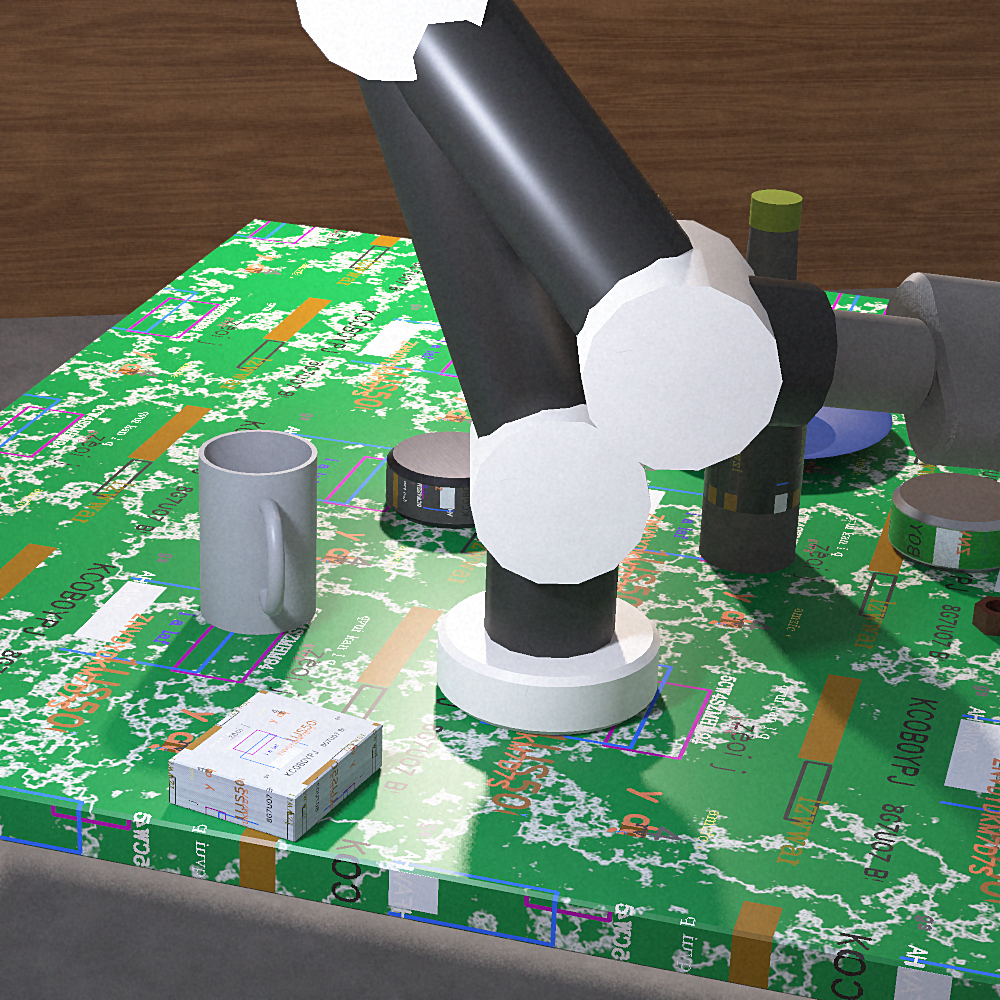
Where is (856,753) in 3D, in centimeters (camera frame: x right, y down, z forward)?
(19.0, 13.5, 133.3)

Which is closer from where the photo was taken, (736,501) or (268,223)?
(736,501)

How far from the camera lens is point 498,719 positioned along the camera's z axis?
1.34m

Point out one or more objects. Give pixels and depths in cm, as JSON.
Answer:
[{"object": "mug", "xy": [258, 531], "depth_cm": 140.9}]

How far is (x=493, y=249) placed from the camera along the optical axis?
1.25 meters

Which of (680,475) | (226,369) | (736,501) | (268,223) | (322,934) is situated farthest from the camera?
(322,934)

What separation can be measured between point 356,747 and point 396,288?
2.591ft

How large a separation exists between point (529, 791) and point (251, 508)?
0.797ft

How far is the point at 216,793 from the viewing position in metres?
1.24

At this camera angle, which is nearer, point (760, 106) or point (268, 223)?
point (268, 223)

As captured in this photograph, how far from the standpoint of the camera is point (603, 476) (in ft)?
4.22

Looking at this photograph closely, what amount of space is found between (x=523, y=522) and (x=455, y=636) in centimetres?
10.0

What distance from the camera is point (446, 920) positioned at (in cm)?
121.7

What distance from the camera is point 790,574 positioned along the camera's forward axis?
1.54 metres

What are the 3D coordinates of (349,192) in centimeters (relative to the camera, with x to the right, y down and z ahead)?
(-25.2, -51.6, 419.2)

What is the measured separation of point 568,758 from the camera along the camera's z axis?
1.32 metres

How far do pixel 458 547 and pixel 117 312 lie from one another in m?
2.73

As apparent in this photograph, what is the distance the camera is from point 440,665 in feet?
4.50
